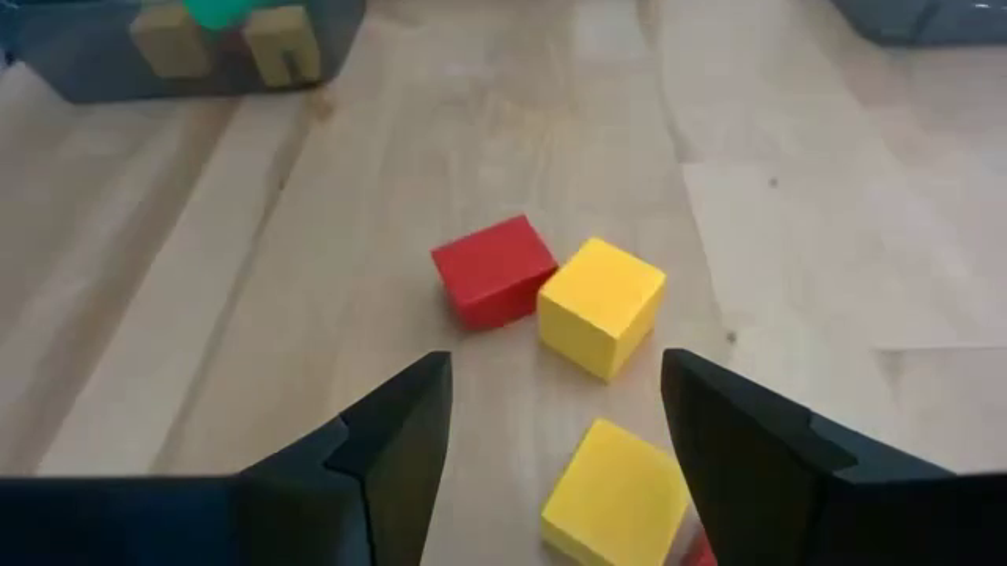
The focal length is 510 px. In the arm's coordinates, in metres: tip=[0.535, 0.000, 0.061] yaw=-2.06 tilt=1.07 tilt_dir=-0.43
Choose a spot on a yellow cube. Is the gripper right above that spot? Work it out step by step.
Yellow cube: at (598, 307)
Going straight down, the gripper lands at: (559, 474)
Error right in the picture ~ 0.015 m
Error up in the picture ~ 0.038 m
Picture right, in the arm's axes = (cos(yaw), sin(yaw)) = (cos(-2.06), sin(-2.06)) = (-0.470, -0.883)
Picture up, in the arm's axes = (-sin(yaw), cos(yaw)) = (0.883, -0.470)
Move = error right * picture right + error up * picture up = 0.015 * (-0.470, -0.883) + 0.038 * (0.883, -0.470) = (0.027, -0.031) m
New position = tip + move = (0.535, 0.000) + (0.027, -0.031) = (0.562, -0.031) m
Distance to move = sqrt(0.027**2 + (-0.031)**2) = 0.041 m
Lined up (within 0.02 m)? 0.041 >= 0.02, so no
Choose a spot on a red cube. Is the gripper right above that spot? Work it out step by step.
Red cube: at (493, 271)
Going straight down, the gripper lands at: (559, 474)
Error right in the picture ~ -0.019 m
Error up in the picture ~ 0.063 m
Picture right, in the arm's axes = (cos(yaw), sin(yaw)) = (cos(-2.06), sin(-2.06)) = (-0.470, -0.883)
Picture up, in the arm's axes = (-sin(yaw), cos(yaw)) = (0.883, -0.470)
Move = error right * picture right + error up * picture up = -0.019 * (-0.470, -0.883) + 0.063 * (0.883, -0.470) = (0.065, -0.013) m
New position = tip + move = (0.535, 0.000) + (0.065, -0.013) = (0.600, -0.013) m
Distance to move = sqrt(0.065**2 + (-0.013)**2) = 0.066 m
Lined up (within 0.02 m)? 0.066 >= 0.02, so no
